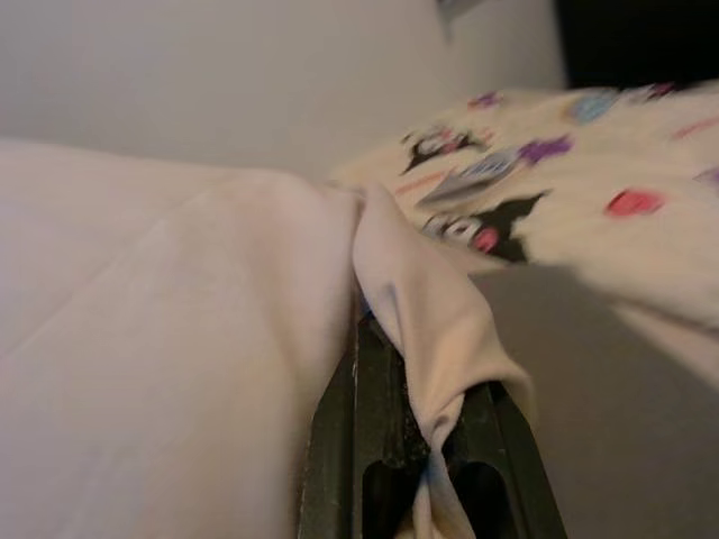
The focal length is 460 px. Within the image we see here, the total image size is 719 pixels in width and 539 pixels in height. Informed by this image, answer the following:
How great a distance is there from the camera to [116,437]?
7.4 centimetres

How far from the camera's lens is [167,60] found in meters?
0.892

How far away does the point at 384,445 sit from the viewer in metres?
0.065

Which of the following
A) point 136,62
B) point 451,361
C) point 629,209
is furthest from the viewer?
point 136,62

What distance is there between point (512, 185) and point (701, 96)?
16.40 inches

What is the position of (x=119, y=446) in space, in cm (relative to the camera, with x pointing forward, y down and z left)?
(7.2, 2.9, 3.8)

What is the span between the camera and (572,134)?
92.5 cm

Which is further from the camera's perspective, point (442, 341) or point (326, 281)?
point (326, 281)

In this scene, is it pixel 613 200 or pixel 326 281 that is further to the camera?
pixel 613 200

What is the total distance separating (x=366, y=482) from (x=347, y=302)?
37 millimetres

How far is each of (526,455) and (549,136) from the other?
1008mm

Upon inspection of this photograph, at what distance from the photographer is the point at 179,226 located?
0.116 metres

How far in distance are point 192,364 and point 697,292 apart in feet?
1.978

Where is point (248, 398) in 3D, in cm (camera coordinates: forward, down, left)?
(7.9, 2.3, 1.9)

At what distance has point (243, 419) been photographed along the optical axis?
0.248 ft

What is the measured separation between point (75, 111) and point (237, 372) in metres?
0.973

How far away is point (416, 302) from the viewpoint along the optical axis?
0.261ft

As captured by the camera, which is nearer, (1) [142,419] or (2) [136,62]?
(1) [142,419]

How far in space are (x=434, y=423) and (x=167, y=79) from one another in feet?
3.277

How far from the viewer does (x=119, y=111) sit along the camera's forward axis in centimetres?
87.8

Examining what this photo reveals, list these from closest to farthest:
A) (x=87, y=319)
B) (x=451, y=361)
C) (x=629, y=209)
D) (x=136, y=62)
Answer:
(x=451, y=361) < (x=87, y=319) < (x=629, y=209) < (x=136, y=62)

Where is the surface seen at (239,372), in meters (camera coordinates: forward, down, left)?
(0.084, 0.020, 0.022)

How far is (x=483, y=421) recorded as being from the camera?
0.067m
